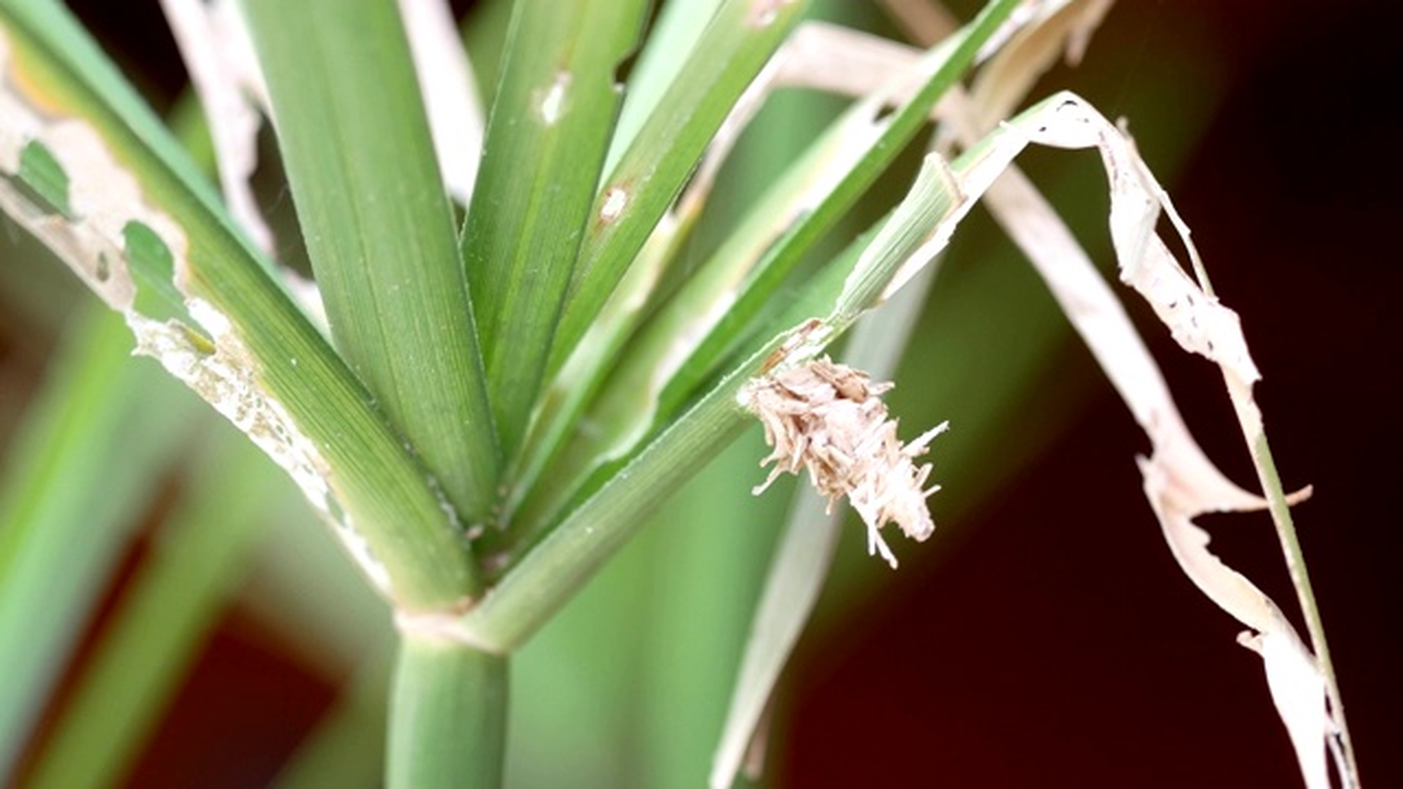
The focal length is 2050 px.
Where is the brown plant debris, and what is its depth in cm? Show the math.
Location: (845, 446)
Edges: (768, 373), (932, 529)
Span in pixels = sqrt((932 - 768)^2 + (529 - 373)^2) = 226 px
Physical span: about 1.5 cm
Depth = focal length * physical span / span in pixels = 2050 * 1.5 / 226 = 13.6 cm
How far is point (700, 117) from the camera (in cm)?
14.5
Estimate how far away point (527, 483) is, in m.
0.160
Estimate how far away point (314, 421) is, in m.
0.141
